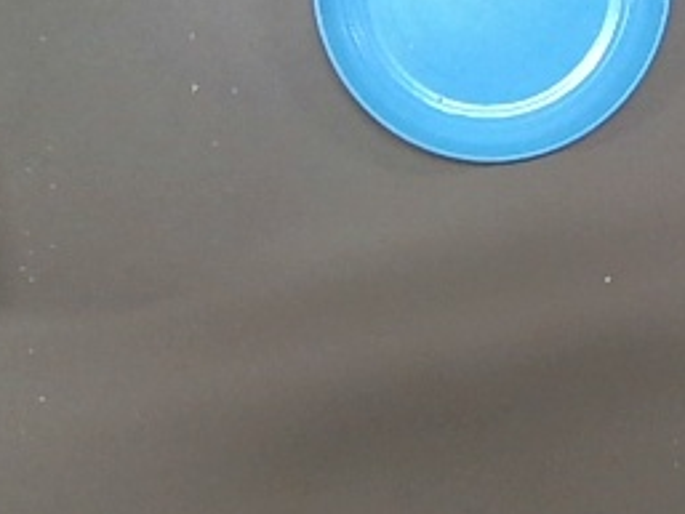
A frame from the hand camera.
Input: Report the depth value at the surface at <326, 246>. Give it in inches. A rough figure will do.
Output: I'd say 25 in.
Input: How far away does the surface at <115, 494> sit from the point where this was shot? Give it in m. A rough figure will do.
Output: It's about 0.67 m away.
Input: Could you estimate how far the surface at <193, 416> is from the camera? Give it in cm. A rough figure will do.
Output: Estimated at 65 cm.
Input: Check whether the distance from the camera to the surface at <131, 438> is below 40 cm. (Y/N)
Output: N
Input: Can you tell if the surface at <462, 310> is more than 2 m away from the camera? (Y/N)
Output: N
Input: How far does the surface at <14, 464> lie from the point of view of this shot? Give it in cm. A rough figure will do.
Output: Roughly 67 cm from the viewpoint.
